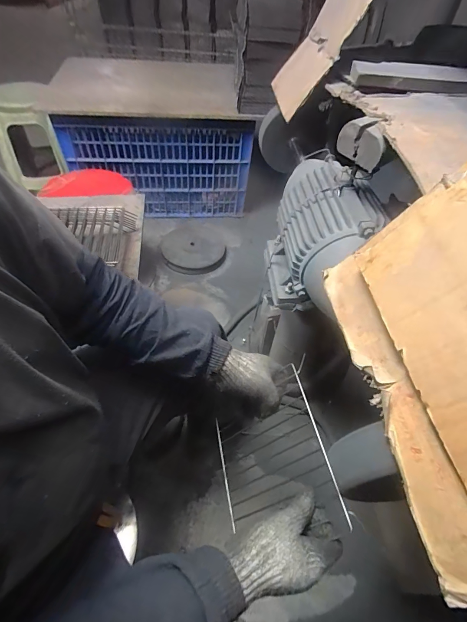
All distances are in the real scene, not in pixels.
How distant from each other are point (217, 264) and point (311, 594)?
3.761ft

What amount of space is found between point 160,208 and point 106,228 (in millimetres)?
953

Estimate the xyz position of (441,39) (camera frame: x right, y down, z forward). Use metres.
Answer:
(0.526, -0.686, 0.839)

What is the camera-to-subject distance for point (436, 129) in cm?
51.6

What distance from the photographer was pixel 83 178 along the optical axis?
1.172 m

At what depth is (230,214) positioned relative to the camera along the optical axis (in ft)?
5.663

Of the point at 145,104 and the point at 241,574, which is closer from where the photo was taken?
the point at 241,574

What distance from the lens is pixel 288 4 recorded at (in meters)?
1.156

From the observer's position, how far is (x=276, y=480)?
92.4 centimetres

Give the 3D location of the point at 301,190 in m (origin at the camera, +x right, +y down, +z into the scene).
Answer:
(0.138, -0.246, 0.676)

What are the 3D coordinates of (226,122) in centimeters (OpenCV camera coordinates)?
(-2.8, -77.1, 136.0)

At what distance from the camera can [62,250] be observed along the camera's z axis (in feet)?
1.270

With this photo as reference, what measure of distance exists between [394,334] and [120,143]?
4.777ft

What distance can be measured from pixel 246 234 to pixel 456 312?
1.370m

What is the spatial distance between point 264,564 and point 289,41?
1491 millimetres

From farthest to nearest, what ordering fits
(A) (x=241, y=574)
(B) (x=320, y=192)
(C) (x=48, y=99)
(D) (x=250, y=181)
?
(D) (x=250, y=181) > (C) (x=48, y=99) > (B) (x=320, y=192) > (A) (x=241, y=574)

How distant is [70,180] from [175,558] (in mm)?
1191

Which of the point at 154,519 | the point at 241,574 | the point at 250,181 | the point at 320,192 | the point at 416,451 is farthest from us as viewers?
the point at 250,181

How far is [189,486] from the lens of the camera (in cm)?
94.2

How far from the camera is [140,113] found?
4.366ft

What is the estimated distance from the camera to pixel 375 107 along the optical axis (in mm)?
563

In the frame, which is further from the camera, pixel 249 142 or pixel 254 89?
pixel 249 142

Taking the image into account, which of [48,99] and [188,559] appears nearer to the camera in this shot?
[188,559]
